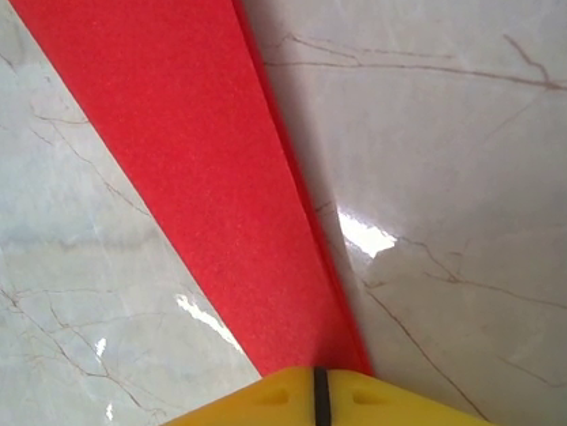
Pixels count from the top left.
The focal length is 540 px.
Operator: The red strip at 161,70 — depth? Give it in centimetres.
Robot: 8.7 centimetres.
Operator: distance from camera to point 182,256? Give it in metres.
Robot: 0.100 metres.
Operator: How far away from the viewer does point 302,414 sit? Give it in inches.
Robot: 2.9 inches.
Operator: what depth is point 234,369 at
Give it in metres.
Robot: 0.103 metres.
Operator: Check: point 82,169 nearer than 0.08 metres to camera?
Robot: No.
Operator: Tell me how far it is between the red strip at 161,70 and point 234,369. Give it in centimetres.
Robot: 5.6 centimetres.
